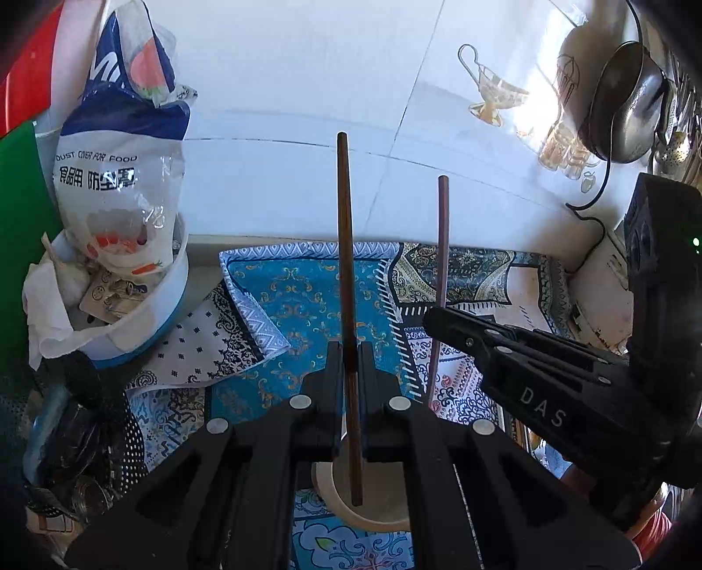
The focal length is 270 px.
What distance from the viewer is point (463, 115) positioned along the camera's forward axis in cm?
24.2

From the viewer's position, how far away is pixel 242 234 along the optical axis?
318 millimetres

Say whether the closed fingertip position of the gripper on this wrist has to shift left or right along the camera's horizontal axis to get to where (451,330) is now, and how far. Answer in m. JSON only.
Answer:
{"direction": "right", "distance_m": 0.054}

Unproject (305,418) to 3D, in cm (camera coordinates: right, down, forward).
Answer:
(-1.4, 4.2, 7.4)

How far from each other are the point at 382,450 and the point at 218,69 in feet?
0.971

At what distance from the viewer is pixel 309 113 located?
0.224m

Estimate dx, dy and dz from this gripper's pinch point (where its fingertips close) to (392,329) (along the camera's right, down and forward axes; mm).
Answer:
(53, 25, 205)

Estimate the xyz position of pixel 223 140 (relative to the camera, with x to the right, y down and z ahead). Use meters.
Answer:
(-0.131, -0.145, 0.224)

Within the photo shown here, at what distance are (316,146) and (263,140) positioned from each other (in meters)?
0.055

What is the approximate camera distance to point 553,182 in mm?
323

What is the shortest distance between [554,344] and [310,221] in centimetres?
28.7

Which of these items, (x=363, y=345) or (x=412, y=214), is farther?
(x=412, y=214)

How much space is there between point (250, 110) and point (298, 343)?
0.252 m

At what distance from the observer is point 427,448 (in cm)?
6.0

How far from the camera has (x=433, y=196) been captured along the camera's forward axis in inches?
12.79

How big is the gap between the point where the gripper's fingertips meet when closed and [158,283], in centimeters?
17.8

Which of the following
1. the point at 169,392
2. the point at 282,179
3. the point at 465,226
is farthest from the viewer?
the point at 465,226

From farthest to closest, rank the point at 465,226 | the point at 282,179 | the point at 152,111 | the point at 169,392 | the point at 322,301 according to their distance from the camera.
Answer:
the point at 465,226, the point at 322,301, the point at 282,179, the point at 169,392, the point at 152,111

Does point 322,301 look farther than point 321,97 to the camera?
Yes

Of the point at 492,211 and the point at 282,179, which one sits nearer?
the point at 282,179

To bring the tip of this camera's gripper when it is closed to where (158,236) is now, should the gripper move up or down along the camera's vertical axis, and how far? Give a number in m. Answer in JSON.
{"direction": "up", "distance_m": 0.071}

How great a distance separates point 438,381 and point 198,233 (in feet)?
1.156

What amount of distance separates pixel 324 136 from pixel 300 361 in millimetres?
237

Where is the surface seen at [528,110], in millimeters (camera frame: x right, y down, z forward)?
(223, -217, 233)

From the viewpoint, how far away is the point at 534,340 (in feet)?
0.418

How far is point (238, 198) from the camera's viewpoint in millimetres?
280

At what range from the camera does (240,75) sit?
0.585ft
